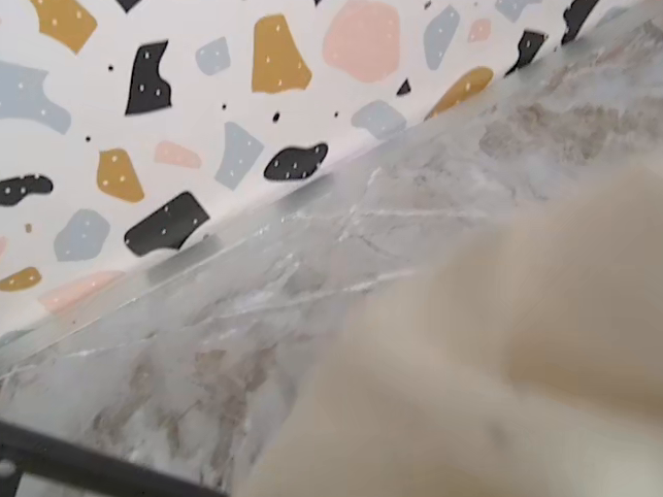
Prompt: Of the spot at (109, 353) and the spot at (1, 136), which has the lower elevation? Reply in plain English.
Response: It's the spot at (109, 353).

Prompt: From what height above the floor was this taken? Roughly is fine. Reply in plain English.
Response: It's 0.30 m up.

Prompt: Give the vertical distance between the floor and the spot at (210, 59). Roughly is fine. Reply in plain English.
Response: Its height is 0.09 m.

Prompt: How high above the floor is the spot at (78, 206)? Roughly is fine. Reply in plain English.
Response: Its height is 0.05 m.

